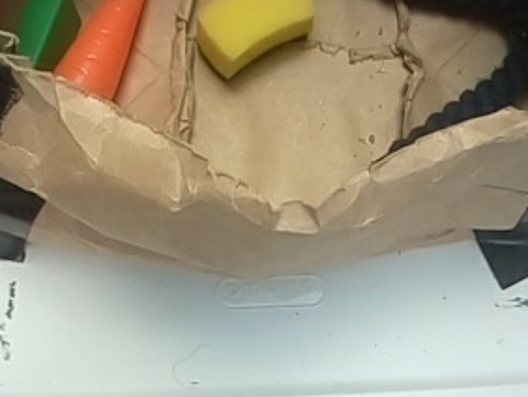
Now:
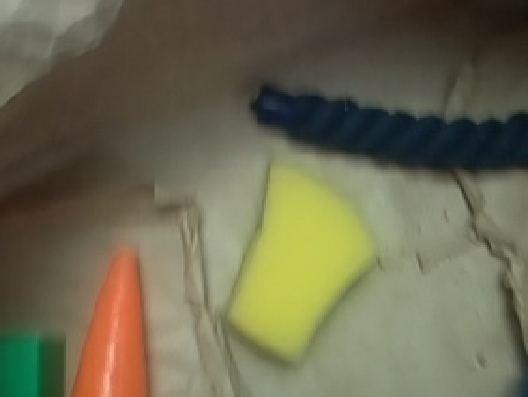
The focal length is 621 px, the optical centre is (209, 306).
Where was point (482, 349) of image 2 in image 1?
[373, 129]
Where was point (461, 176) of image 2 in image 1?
[399, 6]
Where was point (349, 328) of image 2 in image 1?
[282, 81]
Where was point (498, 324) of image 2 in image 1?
[392, 117]
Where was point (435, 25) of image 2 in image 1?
out of view
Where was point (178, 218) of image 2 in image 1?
out of view
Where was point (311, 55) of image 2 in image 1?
out of view
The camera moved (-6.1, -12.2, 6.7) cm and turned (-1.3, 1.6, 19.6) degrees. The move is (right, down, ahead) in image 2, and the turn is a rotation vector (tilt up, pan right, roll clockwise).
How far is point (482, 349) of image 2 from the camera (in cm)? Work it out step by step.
In image 1: (373, 129)
Lens distortion: small
With the camera's turn undone = (373, 129) rotated by (1.3, -1.6, -19.6) degrees = (285, 73)
Shift in y = 73 - 349 = -276 px
Pixels from centre = 73 - 306 = -233 px
Depth = (focal length · move down - pixels from centre · move ahead) / shift = (621 · (-12.2) - (-233) · 6.7) / (-276) = (-7576.2 - (-1561.1)) / (-276) = -6015.1 / (-276) = 21.8 cm
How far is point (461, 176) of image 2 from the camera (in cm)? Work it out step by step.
In image 1: (399, 6)
Lens distortion: too large to triangulate
Depth ≈ 21.4 cm
